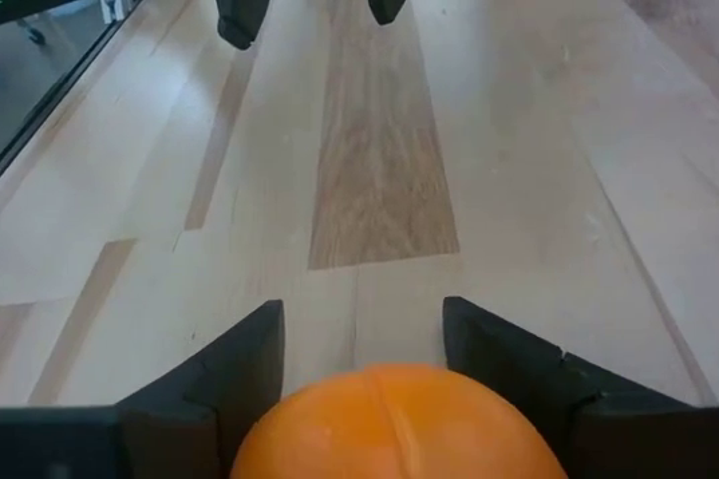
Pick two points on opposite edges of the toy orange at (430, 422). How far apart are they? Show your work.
Physical size: about 3.9 cm
Edge pixels: (259, 422), (528, 422)
Apparent size = 528 - 259 = 269 px
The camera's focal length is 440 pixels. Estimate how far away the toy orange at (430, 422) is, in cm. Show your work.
Depth = focal length * physical size / apparent size = 440 * 3.9 / 269 = 6.4 cm
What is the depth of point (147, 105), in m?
0.234
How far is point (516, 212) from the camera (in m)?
0.126
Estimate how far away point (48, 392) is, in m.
0.130
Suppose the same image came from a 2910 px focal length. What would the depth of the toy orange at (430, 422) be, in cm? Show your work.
Depth = focal length * physical size / apparent size = 2910 * 3.9 / 269 = 42.2 cm
